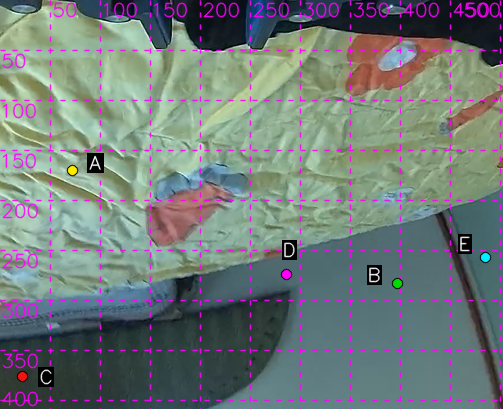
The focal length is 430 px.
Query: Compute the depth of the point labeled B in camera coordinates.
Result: 161cm
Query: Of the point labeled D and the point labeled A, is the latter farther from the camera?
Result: No
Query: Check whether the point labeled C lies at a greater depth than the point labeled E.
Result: No
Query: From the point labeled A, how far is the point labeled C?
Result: 125cm
